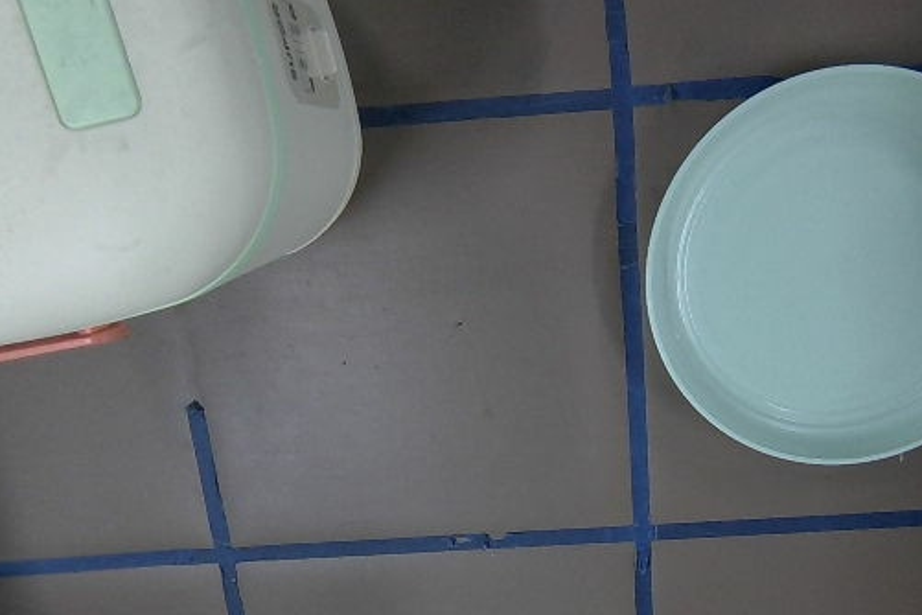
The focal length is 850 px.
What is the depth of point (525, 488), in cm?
48.3
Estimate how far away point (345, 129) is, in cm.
36.7
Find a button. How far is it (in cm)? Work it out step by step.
Location: (76, 17)
Endpoints: (38, 59), (118, 33)
Apparent span = √((118 − 38)² + (59 − 33)²) = 84 px
Actual span ≈ 2.5 cm
Distance = focal length × actual span / apparent span = 850 × 2.5 / 84 = 25.3 cm
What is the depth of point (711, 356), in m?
0.445
